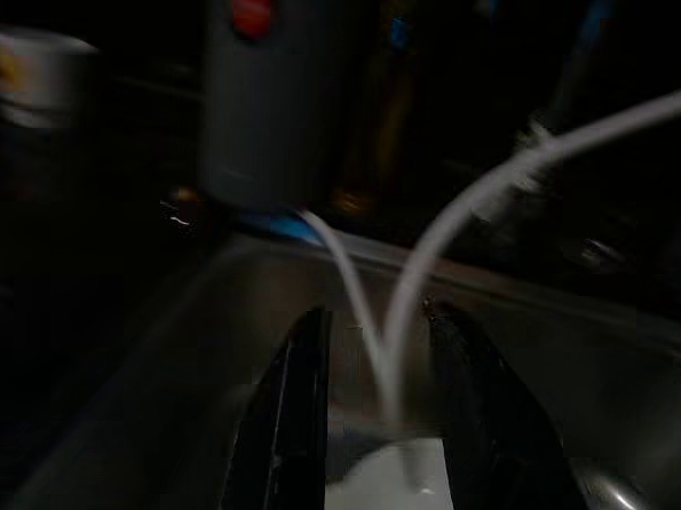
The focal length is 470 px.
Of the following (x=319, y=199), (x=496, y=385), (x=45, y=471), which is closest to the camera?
(x=496, y=385)

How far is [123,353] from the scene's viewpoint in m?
0.244

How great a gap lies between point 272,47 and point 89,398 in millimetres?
254

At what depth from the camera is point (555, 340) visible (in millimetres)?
395

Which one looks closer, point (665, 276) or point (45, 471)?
point (45, 471)

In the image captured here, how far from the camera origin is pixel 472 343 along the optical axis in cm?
8.9

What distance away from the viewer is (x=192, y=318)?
32.5cm

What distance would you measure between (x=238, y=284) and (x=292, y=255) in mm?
53

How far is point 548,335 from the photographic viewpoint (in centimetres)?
39.4

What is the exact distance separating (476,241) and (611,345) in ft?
0.471

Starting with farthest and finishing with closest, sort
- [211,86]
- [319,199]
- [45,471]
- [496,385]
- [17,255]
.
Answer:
[319,199]
[211,86]
[17,255]
[45,471]
[496,385]

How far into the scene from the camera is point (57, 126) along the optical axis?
44.2 cm

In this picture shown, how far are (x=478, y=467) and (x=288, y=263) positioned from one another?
0.344m

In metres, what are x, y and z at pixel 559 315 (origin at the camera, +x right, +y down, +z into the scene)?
(0.186, 0.051, 0.388)

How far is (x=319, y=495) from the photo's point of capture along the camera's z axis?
0.213 feet

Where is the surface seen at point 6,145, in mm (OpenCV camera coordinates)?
(-288, -94, 393)

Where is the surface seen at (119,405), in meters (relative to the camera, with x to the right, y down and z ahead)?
(-0.115, 0.078, 0.239)

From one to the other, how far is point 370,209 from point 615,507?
1.167ft

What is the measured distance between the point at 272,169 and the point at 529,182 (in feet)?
0.705

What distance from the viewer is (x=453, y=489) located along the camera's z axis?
79mm

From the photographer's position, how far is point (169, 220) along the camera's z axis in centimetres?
35.2

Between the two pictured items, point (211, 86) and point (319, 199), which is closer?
point (211, 86)
